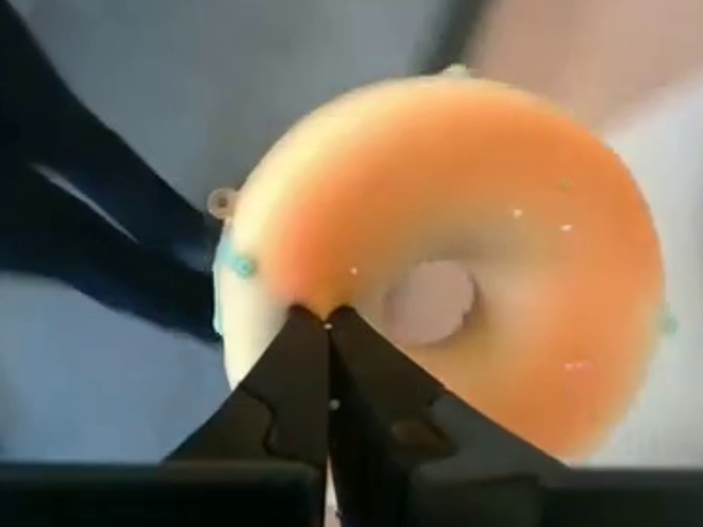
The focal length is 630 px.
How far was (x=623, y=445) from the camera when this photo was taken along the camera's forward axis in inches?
11.16

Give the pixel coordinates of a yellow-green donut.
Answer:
(459, 268)

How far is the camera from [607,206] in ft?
0.399

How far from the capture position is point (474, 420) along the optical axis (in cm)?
7.0

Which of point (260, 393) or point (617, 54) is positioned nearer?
point (260, 393)

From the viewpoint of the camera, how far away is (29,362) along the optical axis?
1.383 meters

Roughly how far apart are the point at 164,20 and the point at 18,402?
3.446 ft

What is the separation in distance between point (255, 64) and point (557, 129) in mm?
1467

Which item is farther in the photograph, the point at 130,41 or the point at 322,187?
the point at 130,41

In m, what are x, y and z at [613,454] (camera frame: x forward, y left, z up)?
(0.283, -0.109, -0.081)

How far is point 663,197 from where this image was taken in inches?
11.92

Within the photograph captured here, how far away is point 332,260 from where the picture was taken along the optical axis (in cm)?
11.1

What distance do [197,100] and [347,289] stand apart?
150.8 centimetres

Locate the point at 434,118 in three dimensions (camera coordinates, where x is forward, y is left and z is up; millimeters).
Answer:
(114, -14, 26)

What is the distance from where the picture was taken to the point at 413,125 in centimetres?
11.3

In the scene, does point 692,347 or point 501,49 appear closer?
point 692,347

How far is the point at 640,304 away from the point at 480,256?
3.1cm

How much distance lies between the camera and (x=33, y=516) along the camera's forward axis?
3.4 centimetres
